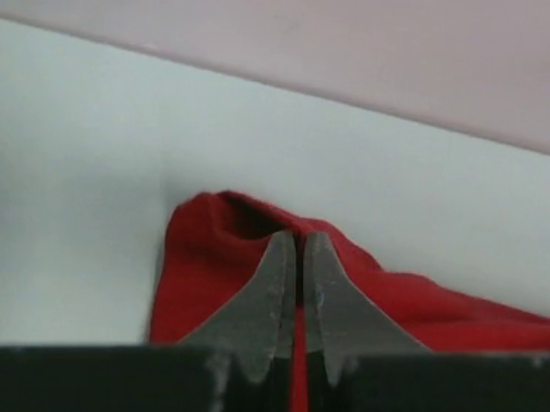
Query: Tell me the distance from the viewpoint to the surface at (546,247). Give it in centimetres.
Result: Approximately 38.0 cm.
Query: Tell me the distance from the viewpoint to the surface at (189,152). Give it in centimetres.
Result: Approximately 24.5 cm.
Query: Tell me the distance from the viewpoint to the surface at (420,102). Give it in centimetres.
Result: Approximately 31.0 cm.
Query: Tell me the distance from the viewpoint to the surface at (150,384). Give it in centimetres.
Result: Approximately 3.4 cm.
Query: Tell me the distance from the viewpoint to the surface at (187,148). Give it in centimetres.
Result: Approximately 24.5 cm.
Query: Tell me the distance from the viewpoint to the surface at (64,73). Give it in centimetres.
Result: Approximately 22.1 cm.
